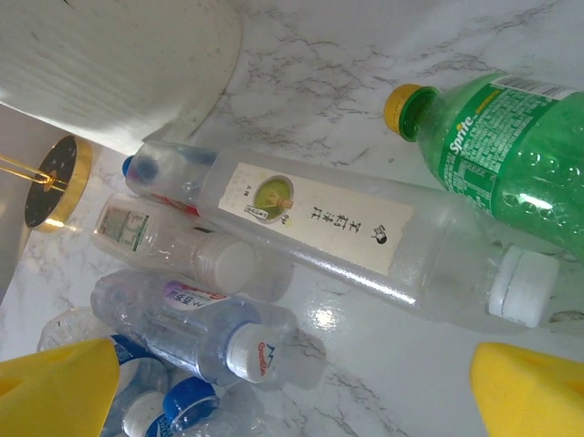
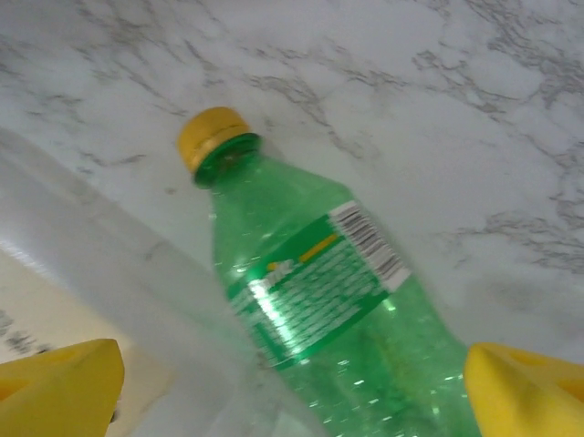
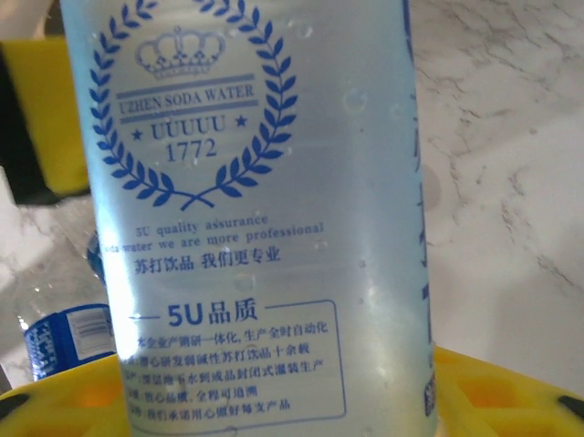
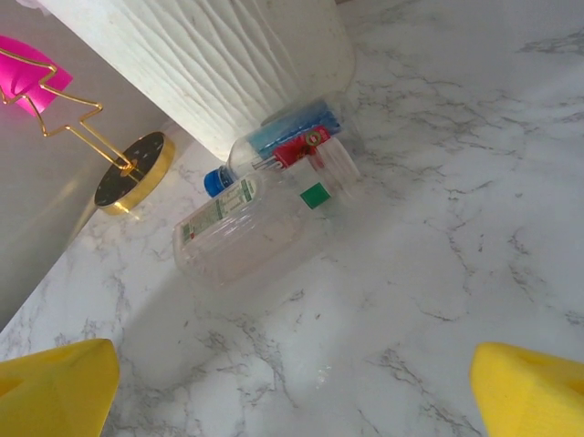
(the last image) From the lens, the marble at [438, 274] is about 227 millimetres away.
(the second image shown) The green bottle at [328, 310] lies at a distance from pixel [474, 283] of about 100 millimetres.
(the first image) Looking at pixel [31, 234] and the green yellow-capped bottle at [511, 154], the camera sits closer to the green yellow-capped bottle at [511, 154].
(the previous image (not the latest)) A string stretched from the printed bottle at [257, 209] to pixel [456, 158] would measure 213 millimetres.
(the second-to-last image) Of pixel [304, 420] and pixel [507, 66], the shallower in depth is pixel [304, 420].
